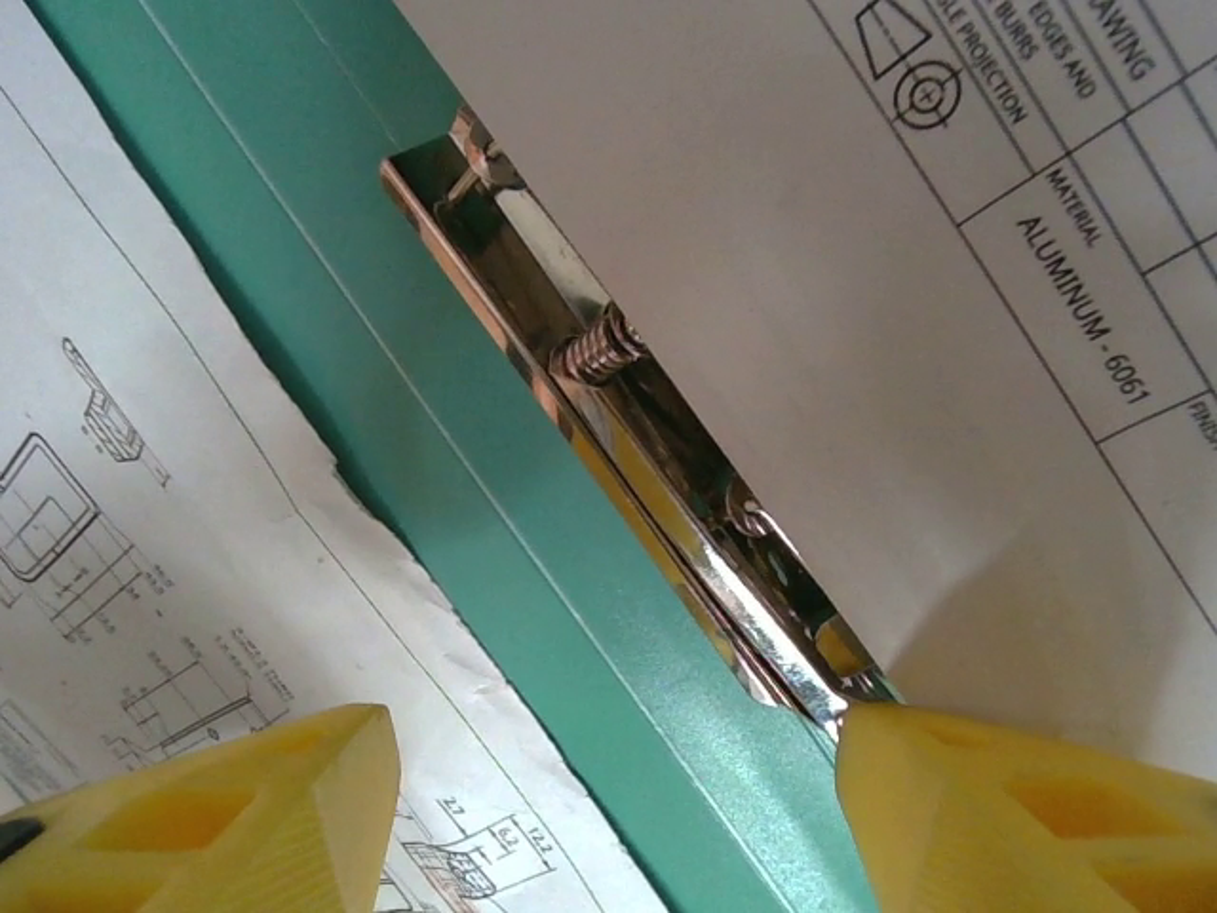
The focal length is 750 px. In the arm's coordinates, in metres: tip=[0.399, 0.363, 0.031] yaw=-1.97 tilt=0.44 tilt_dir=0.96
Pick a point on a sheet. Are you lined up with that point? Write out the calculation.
Sheet: at (200, 590)
Where the gripper would land: (666, 674)
Gap right in the image ≈ -0.097 m
Gap up in the image ≈ -0.007 m (as if seen from straight overhead; perspective puts the point's pixel above the landing spot)
Image right, in the arm's axes = (cos(yaw), sin(yaw)) = (cos(-1.97), sin(-1.97)) = (-0.389, -0.921)
Image up, in the arm's axes = (-sin(yaw), cos(yaw)) = (0.921, -0.389)
Move = gap right × image right + gap up × image up = -0.097 × (-0.389, -0.921) + (-0.007) × (0.921, -0.389) = (0.031, 0.092) m
New position = tip + move = (0.399, 0.363) + (0.031, 0.092) = (0.430, 0.455) m
Length of the move = √(0.031² + 0.092²) = 0.097 m
Lined up (within 0.02 m)? 0.097 ≥ 0.02, so no
